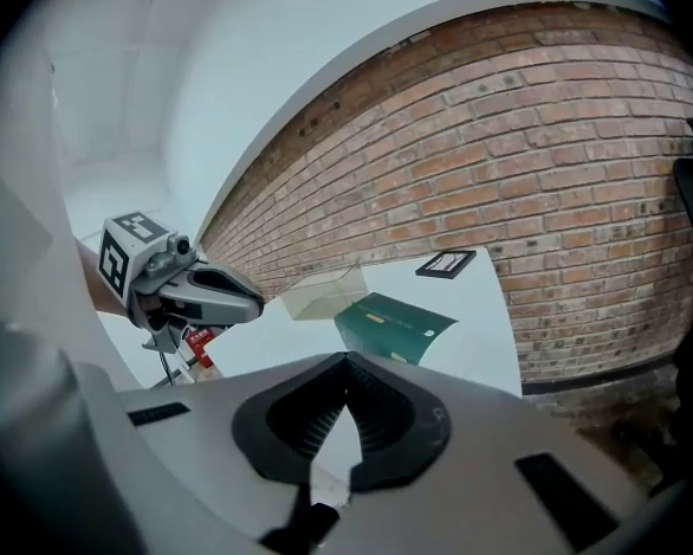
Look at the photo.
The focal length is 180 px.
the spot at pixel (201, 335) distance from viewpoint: 174.5 centimeters
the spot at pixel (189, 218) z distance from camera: 147.0 centimeters
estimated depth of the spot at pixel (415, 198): 51.8 centimeters
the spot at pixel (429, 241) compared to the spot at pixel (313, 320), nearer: the spot at pixel (313, 320)
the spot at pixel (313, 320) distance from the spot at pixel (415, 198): 47.7 centimeters
